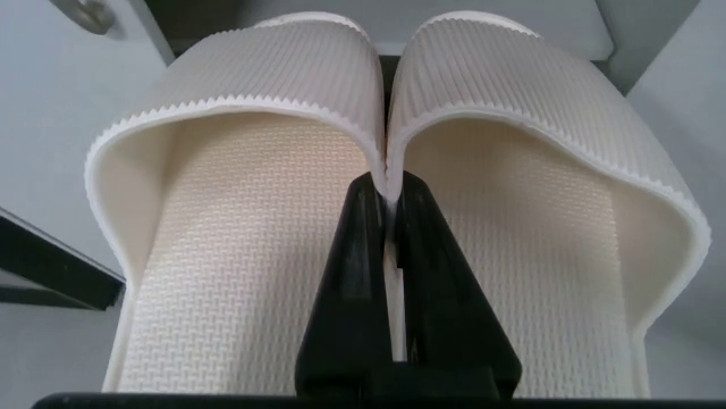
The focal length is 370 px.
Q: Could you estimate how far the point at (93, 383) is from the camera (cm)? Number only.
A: 75.8
